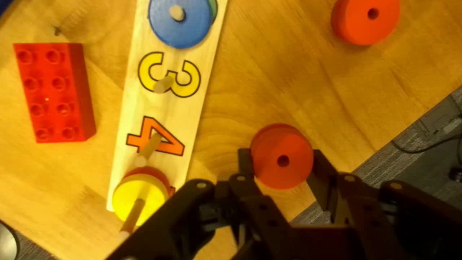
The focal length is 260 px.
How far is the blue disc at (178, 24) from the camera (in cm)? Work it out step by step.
Actual span ~ 3.6 cm
Edges: (150, 24), (212, 24)
Apparent span = 212 - 150 = 62 px
Depth = focal length * actual span / apparent span = 260 * 3.6 / 62 = 15.1 cm
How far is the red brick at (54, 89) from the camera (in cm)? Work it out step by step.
Actual span ~ 6.3 cm
Edges: (47, 43), (63, 142)
Apparent span = sqrt((63 - 47)**2 + (142 - 43)**2) = 100 px
Depth = focal length * actual span / apparent span = 260 * 6.3 / 100 = 16.4 cm
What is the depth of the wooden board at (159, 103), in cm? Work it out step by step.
Actual span ~ 5.3 cm
Edges: (122, 98), (201, 110)
Apparent span = sqrt((201 - 122)**2 + (110 - 98)**2) = 80 px
Depth = focal length * actual span / apparent span = 260 * 5.3 / 80 = 17.2 cm
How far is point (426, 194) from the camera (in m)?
0.114
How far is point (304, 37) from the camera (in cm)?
18.7
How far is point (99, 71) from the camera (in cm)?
18.4
